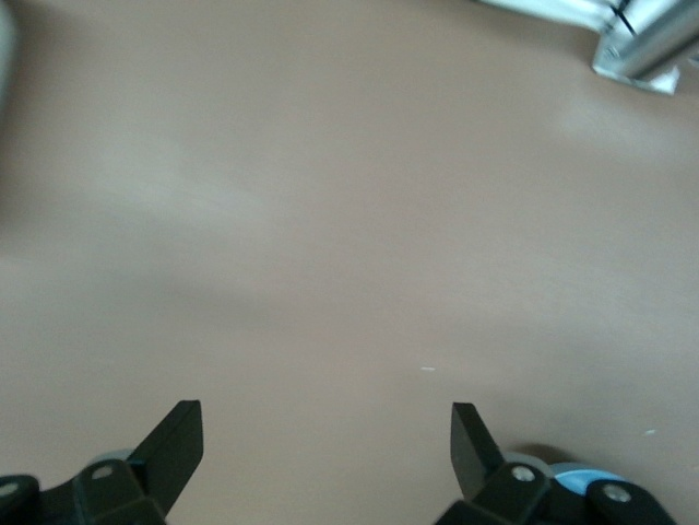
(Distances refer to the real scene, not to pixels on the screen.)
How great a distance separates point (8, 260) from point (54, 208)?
0.074m

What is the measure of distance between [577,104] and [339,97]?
242 millimetres

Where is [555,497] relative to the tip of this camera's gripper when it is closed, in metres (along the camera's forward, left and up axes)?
(-0.065, -0.058, 0.008)

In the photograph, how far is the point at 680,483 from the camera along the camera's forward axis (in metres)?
0.426

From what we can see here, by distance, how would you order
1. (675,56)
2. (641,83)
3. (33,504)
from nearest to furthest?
(33,504), (675,56), (641,83)

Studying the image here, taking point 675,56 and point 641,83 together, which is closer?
point 675,56

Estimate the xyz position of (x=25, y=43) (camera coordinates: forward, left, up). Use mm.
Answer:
(440, 342, 234)

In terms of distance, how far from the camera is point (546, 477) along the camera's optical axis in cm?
10.4

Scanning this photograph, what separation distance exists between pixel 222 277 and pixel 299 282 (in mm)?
81

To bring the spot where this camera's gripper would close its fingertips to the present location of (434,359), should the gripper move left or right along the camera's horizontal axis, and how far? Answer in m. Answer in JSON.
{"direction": "right", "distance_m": 0.093}

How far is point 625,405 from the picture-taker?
427 millimetres

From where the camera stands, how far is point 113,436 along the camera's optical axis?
442 mm

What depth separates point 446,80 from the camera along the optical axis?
1.412 feet

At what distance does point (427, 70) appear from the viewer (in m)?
0.431

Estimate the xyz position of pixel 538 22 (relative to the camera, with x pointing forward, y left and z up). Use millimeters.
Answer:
(427, -190, 249)

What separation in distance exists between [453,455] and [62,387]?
17.93 inches

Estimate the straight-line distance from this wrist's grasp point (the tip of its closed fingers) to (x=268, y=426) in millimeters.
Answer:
302

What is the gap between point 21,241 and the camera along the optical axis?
442mm

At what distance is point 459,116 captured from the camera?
430 millimetres

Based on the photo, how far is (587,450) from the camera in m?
0.429

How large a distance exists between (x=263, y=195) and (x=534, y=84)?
29.8 centimetres

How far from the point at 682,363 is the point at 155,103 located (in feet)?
1.977

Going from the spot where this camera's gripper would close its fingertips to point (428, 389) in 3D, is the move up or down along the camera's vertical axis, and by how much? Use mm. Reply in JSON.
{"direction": "down", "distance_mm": 63}

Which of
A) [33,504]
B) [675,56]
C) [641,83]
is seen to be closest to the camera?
[33,504]

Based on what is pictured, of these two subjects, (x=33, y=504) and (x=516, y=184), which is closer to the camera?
(x=33, y=504)

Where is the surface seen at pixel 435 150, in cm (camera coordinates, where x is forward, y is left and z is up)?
(43.1, -8.4, 11.9)
